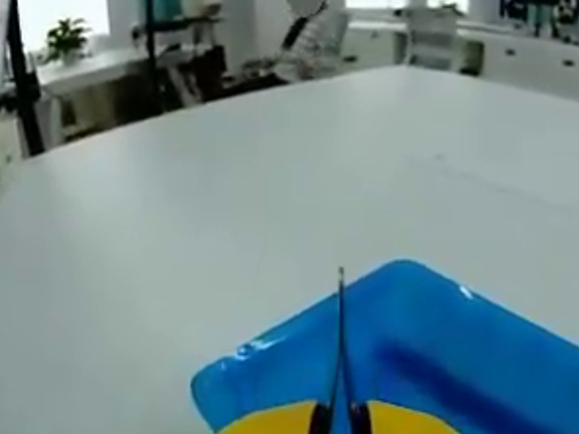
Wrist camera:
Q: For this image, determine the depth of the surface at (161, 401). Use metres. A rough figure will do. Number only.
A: 0.19
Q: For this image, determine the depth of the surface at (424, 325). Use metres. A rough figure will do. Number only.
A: 0.19
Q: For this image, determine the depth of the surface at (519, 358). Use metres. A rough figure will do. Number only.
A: 0.15
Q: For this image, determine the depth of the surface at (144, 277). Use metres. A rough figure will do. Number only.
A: 0.29
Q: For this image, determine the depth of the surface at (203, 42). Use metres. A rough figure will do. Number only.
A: 2.01
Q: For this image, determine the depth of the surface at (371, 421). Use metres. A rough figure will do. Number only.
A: 0.09
